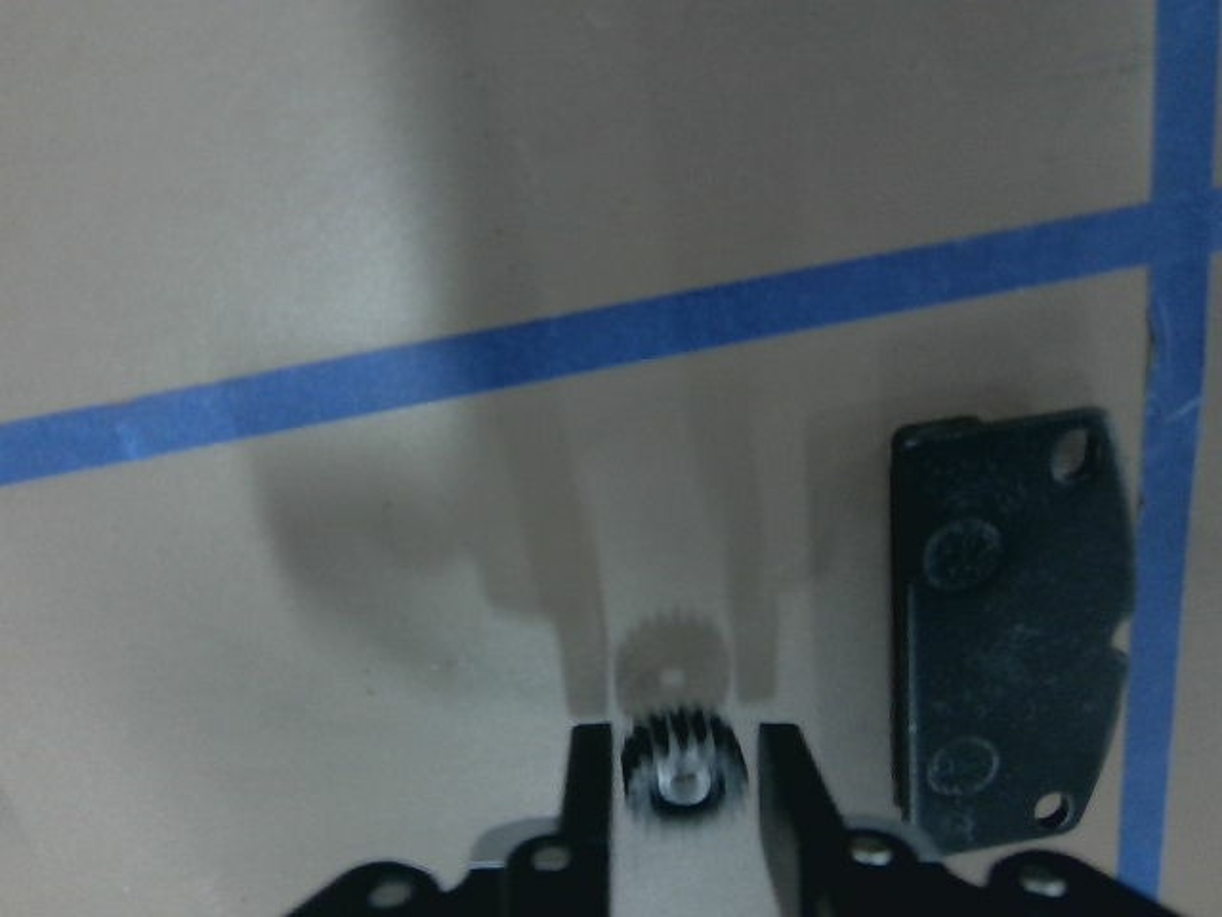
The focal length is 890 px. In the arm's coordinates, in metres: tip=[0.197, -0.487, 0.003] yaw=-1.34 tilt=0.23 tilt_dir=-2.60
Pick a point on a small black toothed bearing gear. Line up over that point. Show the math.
Small black toothed bearing gear: pixel (684, 768)
Spot straight below the gripper: (684, 779)
Error right in the picture ≈ -0.001 m
Error up in the picture ≈ 0.002 m
Picture right, in the arm's axes = (cos(yaw), sin(yaw)) = (cos(-1.34), sin(-1.34)) = (0.229, -0.973)
Picture up, in the arm's axes = (-sin(yaw), cos(yaw)) = (0.973, 0.229)
Move = error right × picture right + error up × picture up = -0.001 × (0.229, -0.973) + 0.002 × (0.973, 0.229) = (0.002, 0.001) m
Target = tip + move = (0.197, -0.487) + (0.002, 0.001) = (0.199, -0.486) m
Distance to move = √(0.002² + 0.001²) = 0.002 m
Lined up before moving (within 0.02 m)? 0.002 < 0.02, so yes
